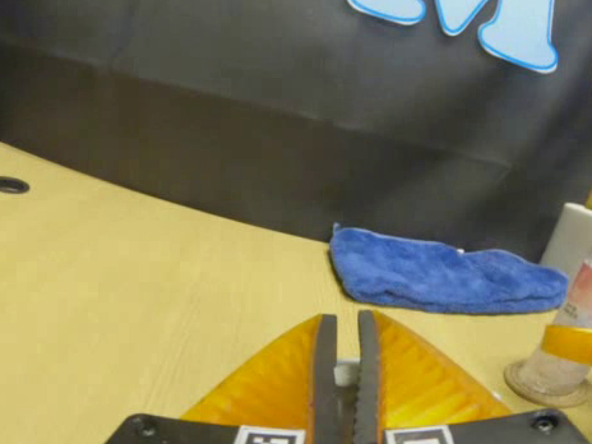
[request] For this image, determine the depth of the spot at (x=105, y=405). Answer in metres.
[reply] 0.18 metres.
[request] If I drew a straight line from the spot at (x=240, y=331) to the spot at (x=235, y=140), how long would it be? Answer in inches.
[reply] 11 inches.
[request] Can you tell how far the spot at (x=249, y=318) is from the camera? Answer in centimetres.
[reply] 32 centimetres.
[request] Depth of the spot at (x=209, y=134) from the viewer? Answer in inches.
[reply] 19 inches.
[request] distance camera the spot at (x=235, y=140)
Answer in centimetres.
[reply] 50 centimetres.
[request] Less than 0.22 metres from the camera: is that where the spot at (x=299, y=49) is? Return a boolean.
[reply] False
